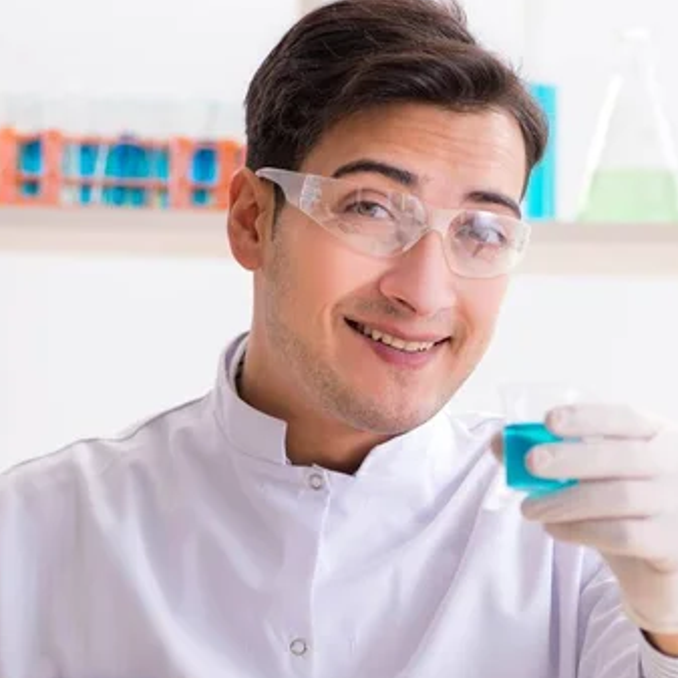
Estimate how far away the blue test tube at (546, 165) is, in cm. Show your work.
Endpoints: (544, 83), (540, 220)
Actual size ~ 18.1 cm
Size in pixels = sqrt((544 - 540)**2 + (220 - 83)**2) = 137 px
Focal length ~ 1950 px
Depth = focal length * actual size / size in pixels = 1950 * 18.1 / 137 = 257.6 cm
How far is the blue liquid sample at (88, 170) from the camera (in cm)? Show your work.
Endpoints: (89, 142), (84, 205)
Actual size ~ 8.3 cm
Size in pixels = sqrt((89 - 84)**2 + (205 - 142)**2) = 63 px
Depth = focal length * actual size / size in pixels = 1950 * 8.3 / 63 = 256.9 cm
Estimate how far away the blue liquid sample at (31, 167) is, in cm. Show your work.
Endpoints: (29, 139), (31, 197)
Actual size ~ 7.7 cm
Size in pixels = sqrt((31 - 29)**2 + (197 - 139)**2) = 58 px
Depth = focal length * actual size / size in pixels = 1950 * 7.7 / 58 = 258.9 cm
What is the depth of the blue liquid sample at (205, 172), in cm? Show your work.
Endpoints: (205, 145), (202, 206)
Actual size ~ 7.9 cm
Size in pixels = sqrt((205 - 202)**2 + (206 - 145)**2) = 61 px
Depth = focal length * actual size / size in pixels = 1950 * 7.9 / 61 = 252.5 cm
